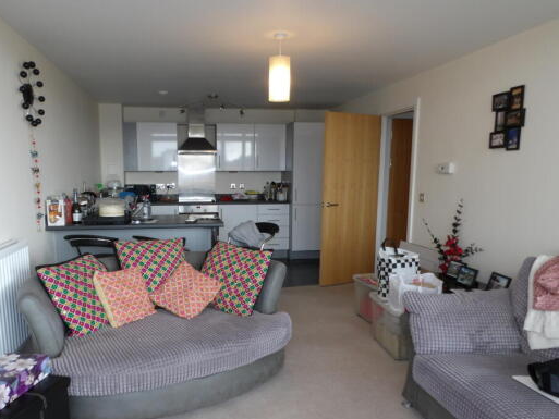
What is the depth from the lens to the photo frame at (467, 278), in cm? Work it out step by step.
Opposite edges: (471, 267), (463, 286)
True span across the view ≈ 17.0 cm
Apparent span = √((471 - 463)² + (286 - 267)²) = 21 px
Focal length ≈ 440 px
Depth = focal length × true span / apparent span = 440 × 17.0 / 21 = 356.2 cm
